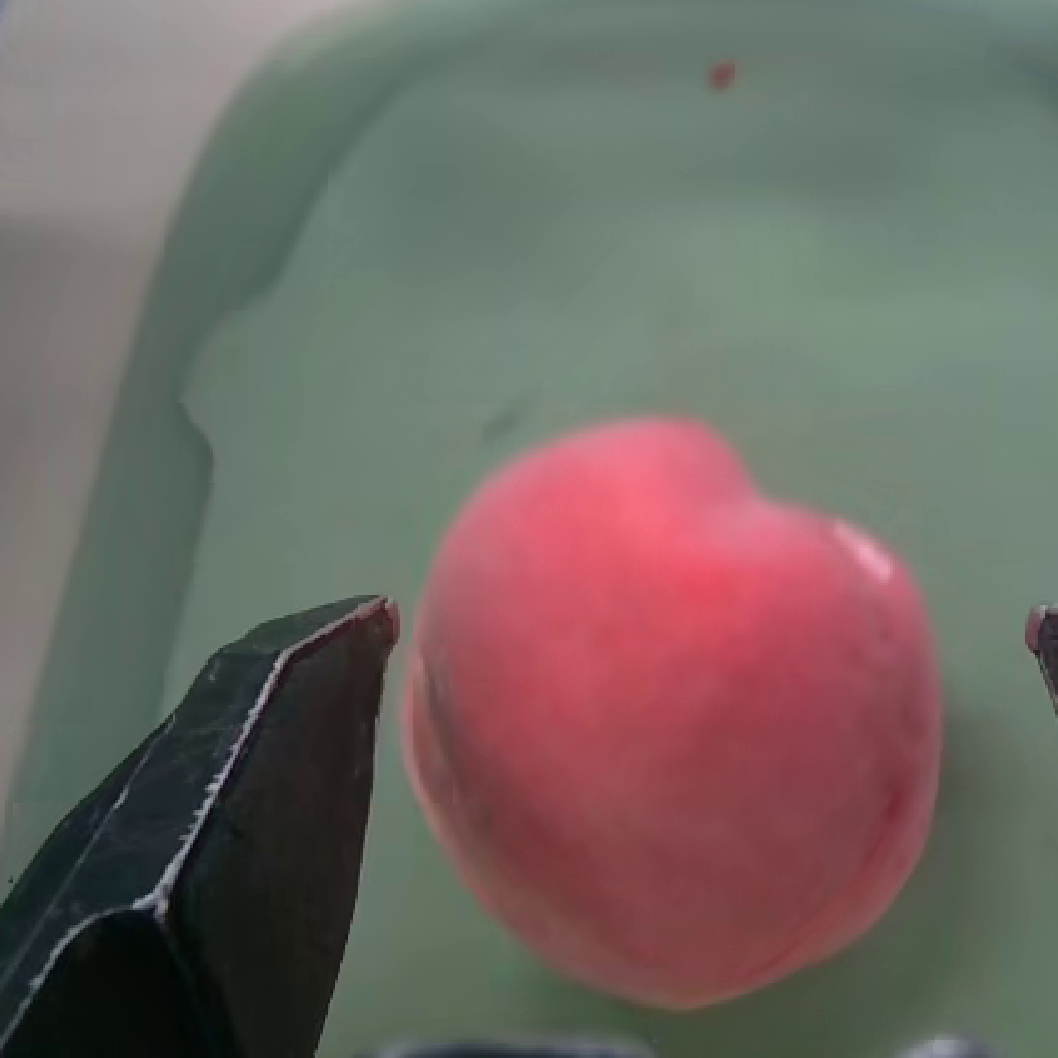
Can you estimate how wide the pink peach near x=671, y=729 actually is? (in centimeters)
Roughly 6.3 cm
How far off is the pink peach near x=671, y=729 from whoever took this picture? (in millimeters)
Roughly 94 mm
